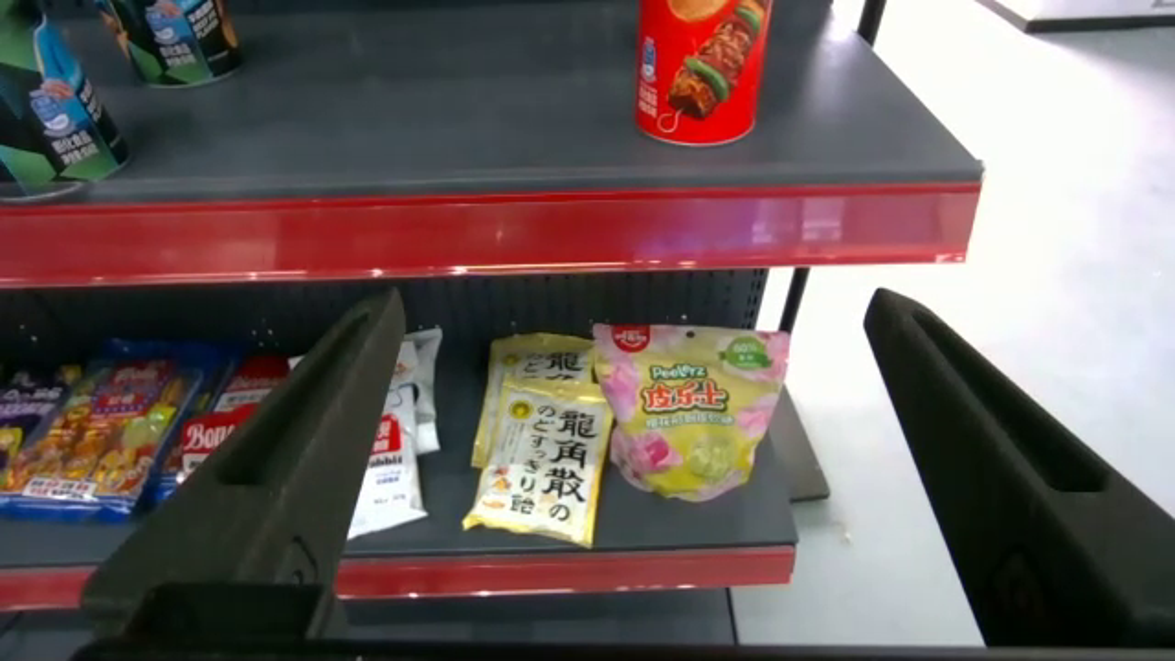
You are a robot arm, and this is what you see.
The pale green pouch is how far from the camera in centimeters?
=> around 57 cm
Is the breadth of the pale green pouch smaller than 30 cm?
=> yes
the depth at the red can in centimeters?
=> around 28 cm
